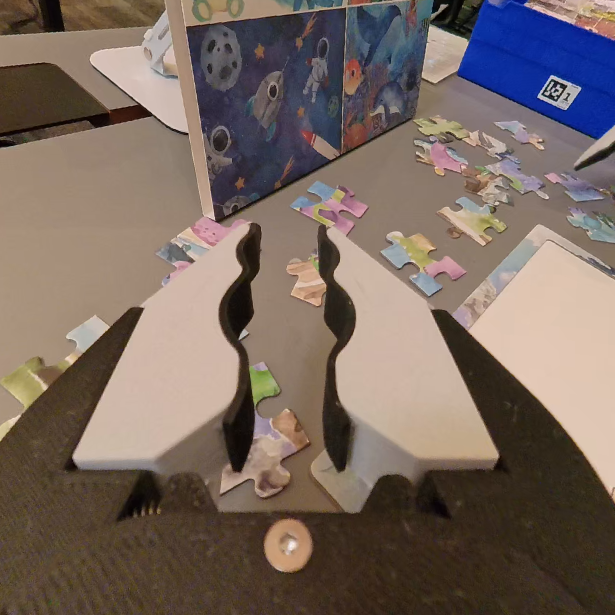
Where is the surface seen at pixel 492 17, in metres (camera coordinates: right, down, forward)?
(0.239, -0.378, 0.495)

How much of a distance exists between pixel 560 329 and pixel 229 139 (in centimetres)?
24.6

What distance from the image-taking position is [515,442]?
70mm

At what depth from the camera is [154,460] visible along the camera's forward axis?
0.214 feet

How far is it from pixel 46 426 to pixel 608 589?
8.4 cm

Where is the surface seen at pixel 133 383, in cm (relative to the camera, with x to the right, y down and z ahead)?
(-3.3, 1.4, 7.7)

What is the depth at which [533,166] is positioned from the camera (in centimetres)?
42.6

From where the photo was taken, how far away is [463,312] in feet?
0.86

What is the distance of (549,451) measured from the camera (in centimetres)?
6.9

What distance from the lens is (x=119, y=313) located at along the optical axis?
0.20 metres

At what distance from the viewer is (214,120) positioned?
220 mm

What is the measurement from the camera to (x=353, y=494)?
17.7 centimetres

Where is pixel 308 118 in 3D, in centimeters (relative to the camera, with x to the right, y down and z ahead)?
(0.1, -14.3, 28.9)

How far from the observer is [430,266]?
0.28m

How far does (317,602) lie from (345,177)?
31.6cm
